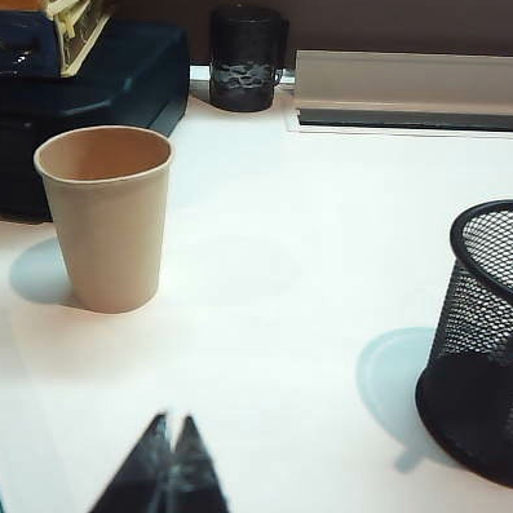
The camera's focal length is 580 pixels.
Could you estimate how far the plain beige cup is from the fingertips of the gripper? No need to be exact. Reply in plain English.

Measured at the fingertips, my distance to the plain beige cup is 220 mm.

